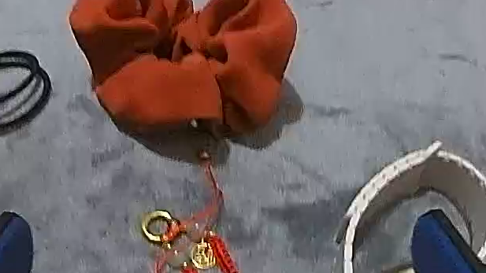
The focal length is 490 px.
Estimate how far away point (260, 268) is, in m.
0.16
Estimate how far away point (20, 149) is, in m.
0.19
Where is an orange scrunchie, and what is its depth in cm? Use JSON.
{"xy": [187, 56], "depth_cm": 19.7}
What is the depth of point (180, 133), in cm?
20.8
